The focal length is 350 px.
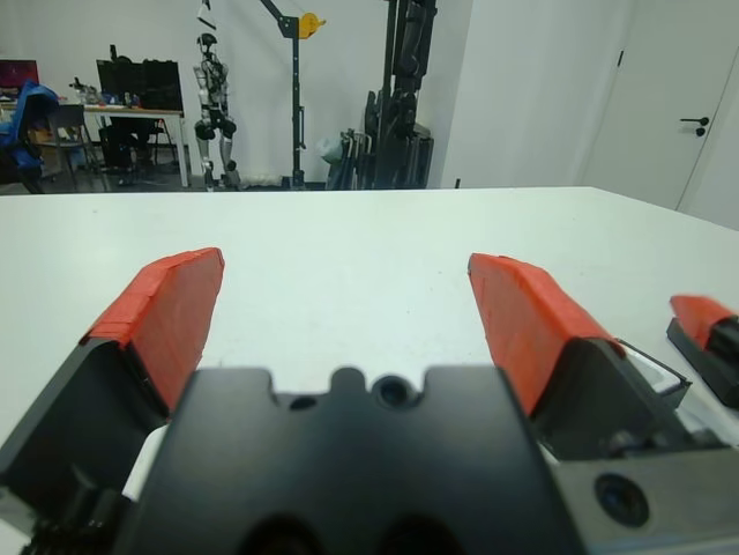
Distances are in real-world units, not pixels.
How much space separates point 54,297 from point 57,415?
0.295 meters

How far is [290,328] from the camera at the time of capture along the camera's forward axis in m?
0.264

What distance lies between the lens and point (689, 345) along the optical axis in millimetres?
256

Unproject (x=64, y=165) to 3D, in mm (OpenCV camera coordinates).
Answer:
(-2106, -932, 2543)

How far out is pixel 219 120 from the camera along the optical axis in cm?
225.9

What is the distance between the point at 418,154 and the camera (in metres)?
2.611

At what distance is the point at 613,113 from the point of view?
8.205 ft

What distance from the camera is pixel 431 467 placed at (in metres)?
0.045

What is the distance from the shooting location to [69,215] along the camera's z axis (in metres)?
0.457

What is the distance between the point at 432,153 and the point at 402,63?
1.242m

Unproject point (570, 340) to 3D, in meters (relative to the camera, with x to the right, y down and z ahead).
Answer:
(0.048, 0.011, 0.075)

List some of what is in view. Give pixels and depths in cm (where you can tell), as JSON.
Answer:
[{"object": "tall metal stand", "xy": [296, 83]}, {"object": "desk", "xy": [149, 112], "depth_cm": 260.1}, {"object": "door", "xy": [693, 104], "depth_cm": 202.1}]

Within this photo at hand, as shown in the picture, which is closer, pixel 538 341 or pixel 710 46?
pixel 538 341

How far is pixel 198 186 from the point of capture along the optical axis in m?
2.902

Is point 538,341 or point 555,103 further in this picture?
point 555,103

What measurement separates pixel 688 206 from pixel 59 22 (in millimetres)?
4744

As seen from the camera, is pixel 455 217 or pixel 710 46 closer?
pixel 455 217

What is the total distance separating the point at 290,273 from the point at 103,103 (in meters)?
3.447
